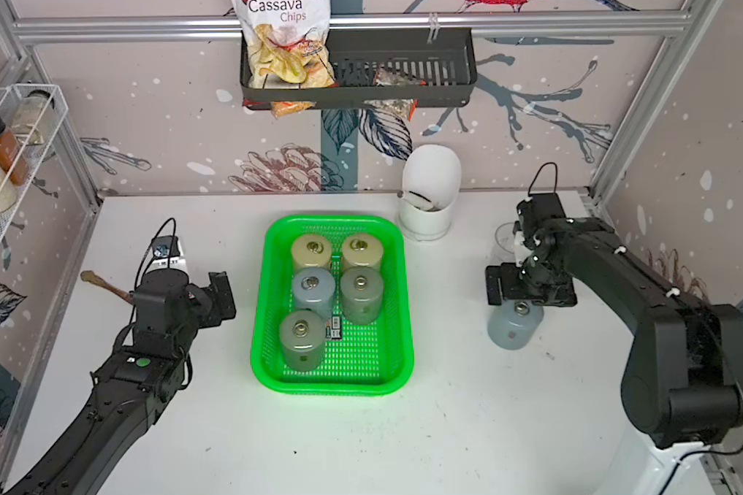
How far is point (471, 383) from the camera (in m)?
0.935
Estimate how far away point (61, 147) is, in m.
1.137
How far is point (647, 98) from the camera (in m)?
1.054
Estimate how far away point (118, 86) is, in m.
1.072
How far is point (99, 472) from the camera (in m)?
0.498
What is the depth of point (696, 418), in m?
0.506
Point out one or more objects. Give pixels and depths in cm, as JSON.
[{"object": "blue-grey tea canister", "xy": [313, 288], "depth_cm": 95.1}, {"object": "white pale spice bottle", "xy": [31, 112], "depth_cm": 87.3}, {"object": "green plastic mesh basket", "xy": [272, 301], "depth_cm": 93.4}, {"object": "red cassava chips bag", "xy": [286, 22], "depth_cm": 85.4}, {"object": "snack packet in black shelf", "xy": [405, 107], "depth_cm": 91.1}, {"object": "iridescent butter knife", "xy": [85, 275], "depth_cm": 108.2}]
